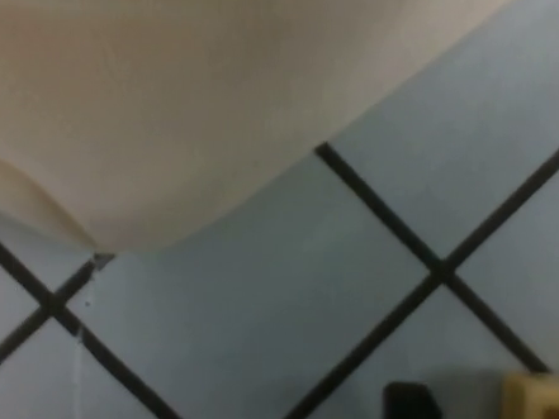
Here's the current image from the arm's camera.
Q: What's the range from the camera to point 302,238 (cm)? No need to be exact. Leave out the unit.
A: 15
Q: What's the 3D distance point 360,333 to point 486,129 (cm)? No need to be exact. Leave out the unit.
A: 5
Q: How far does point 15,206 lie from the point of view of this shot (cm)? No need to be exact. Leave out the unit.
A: 15
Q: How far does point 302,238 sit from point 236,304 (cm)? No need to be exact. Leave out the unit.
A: 2
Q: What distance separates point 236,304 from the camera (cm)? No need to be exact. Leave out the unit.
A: 15
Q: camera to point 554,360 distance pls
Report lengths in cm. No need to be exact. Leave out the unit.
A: 15
